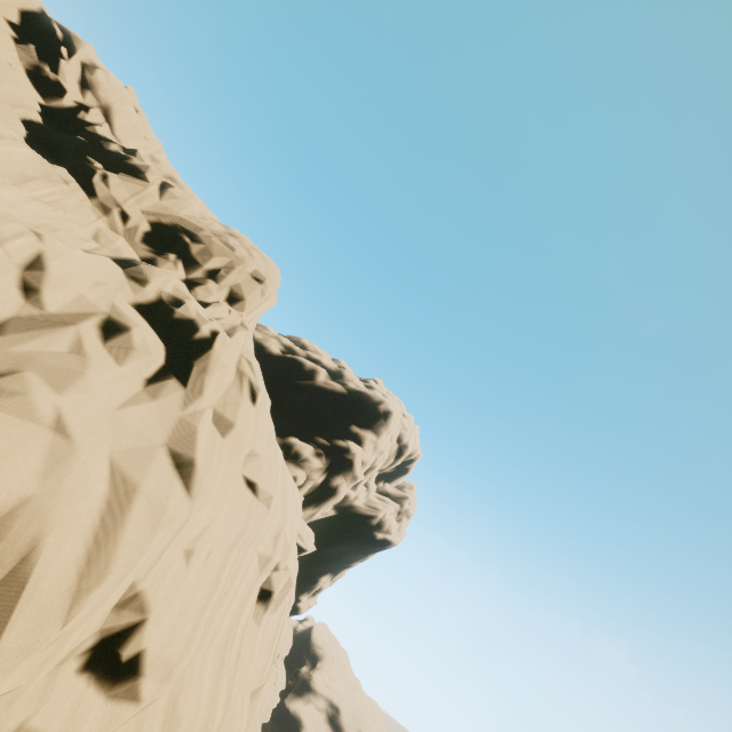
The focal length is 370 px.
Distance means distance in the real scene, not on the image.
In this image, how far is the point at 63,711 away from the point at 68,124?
81.9ft

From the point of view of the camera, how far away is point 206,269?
17469mm

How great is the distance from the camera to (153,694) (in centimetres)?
774

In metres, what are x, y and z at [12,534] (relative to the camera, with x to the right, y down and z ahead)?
(-5.19, 2.48, 5.37)

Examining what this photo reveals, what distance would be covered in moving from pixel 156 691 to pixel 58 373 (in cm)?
702

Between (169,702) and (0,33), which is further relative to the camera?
(0,33)

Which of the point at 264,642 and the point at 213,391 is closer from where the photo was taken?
the point at 213,391

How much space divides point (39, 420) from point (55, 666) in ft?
13.7

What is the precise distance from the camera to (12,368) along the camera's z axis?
6.91m

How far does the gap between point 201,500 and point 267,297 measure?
45.6 feet

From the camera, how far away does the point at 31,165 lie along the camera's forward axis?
12.3 m

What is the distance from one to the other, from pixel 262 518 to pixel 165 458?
167 inches

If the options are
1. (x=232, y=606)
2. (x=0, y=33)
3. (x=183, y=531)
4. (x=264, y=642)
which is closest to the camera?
(x=183, y=531)

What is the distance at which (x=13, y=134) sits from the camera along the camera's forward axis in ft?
39.1

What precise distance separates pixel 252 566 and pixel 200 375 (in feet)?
19.5

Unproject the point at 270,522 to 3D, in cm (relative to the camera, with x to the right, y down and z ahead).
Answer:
(-304, 497, 1165)

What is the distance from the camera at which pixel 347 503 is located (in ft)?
116

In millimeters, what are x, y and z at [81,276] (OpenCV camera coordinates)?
(-7723, -2440, 9945)

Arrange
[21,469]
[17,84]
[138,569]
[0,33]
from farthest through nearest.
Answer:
1. [0,33]
2. [17,84]
3. [138,569]
4. [21,469]

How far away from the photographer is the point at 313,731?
75.8 metres

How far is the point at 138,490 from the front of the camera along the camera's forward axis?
7.15m

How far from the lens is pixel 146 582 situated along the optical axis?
7.15 meters

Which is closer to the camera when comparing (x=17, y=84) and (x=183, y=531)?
(x=183, y=531)
